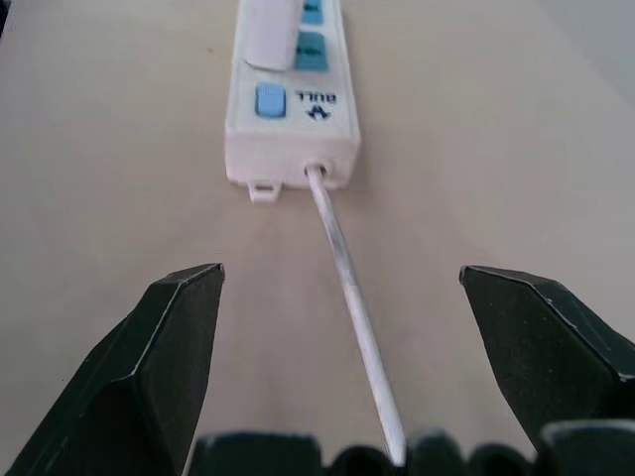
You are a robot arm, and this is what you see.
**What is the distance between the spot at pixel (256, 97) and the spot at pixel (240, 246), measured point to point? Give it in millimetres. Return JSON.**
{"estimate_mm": 65}

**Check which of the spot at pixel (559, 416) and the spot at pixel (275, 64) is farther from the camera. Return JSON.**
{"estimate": "spot at pixel (275, 64)"}

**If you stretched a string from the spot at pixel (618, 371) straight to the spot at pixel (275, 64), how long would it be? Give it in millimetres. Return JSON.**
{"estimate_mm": 169}

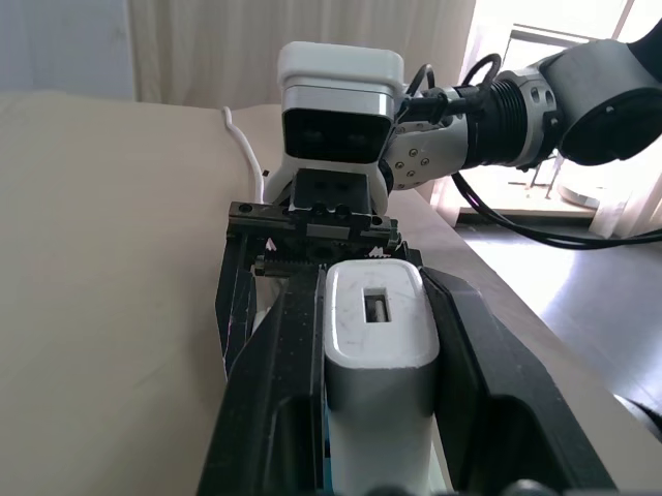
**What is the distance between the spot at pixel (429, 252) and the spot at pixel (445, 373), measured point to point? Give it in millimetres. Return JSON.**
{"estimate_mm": 242}

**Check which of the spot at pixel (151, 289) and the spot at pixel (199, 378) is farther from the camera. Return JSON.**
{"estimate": "spot at pixel (151, 289)"}

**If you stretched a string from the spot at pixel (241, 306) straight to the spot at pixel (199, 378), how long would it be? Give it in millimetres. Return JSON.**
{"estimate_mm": 52}

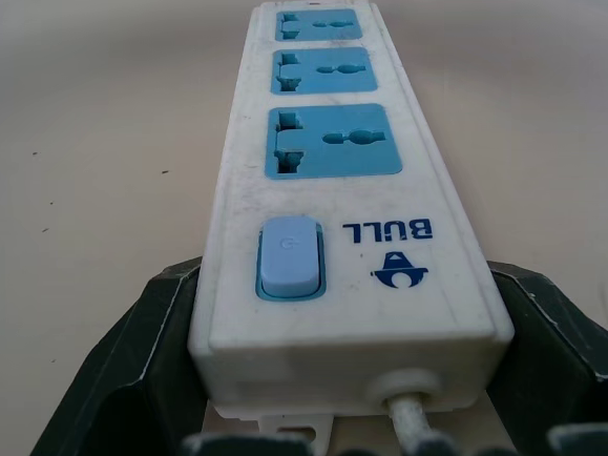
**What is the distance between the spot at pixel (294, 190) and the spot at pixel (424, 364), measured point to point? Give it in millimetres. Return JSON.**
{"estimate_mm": 44}

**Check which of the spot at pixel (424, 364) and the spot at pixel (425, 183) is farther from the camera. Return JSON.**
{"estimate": "spot at pixel (425, 183)"}

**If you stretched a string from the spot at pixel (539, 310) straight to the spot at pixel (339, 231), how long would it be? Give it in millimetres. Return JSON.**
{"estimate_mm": 37}

